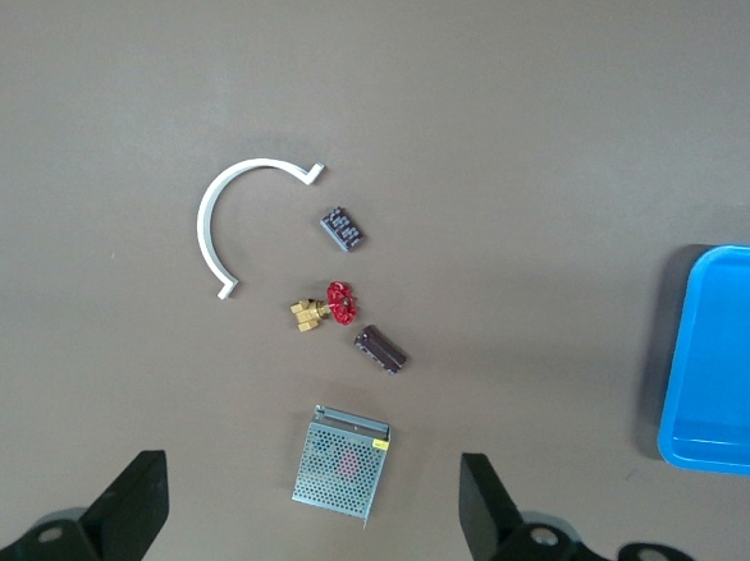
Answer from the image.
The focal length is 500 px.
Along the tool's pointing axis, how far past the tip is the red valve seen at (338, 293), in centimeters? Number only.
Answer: 40.7
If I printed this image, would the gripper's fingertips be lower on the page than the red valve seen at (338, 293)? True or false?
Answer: true
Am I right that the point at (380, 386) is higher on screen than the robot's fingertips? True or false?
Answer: true
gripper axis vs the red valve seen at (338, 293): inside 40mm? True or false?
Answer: true
